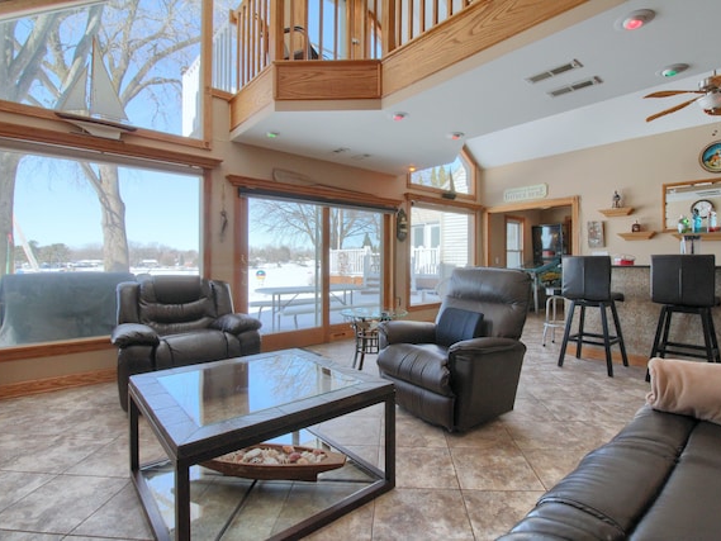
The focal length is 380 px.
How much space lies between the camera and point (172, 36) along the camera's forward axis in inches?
154

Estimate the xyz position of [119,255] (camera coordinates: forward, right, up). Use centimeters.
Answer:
(371, -231, 15)

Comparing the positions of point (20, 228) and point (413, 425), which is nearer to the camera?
point (413, 425)

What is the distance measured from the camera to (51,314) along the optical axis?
11.1 feet

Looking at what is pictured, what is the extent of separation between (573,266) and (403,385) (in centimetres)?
242

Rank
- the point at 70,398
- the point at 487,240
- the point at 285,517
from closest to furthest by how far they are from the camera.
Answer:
1. the point at 285,517
2. the point at 70,398
3. the point at 487,240

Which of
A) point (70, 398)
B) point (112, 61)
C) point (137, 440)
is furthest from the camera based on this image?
point (112, 61)

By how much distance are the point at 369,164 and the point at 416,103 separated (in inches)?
76.9

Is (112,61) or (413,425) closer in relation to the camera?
(413,425)

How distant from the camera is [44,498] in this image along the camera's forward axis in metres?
1.77

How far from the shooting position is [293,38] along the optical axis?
346cm

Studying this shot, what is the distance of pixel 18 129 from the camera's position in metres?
3.06

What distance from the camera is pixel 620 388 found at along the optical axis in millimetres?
3169

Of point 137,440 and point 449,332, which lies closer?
point 137,440

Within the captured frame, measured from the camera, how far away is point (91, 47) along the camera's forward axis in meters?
3.42

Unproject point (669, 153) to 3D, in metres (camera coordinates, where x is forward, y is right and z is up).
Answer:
(4.94, 4.14, 1.56)

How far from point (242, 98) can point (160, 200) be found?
1331 mm

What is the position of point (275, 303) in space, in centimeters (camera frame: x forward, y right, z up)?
(461, -102, -40)

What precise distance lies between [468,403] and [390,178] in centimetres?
396

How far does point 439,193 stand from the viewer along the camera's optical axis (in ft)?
20.7

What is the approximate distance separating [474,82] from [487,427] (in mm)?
2411

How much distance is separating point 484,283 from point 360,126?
1.92 m

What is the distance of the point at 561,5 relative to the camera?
2.07 meters
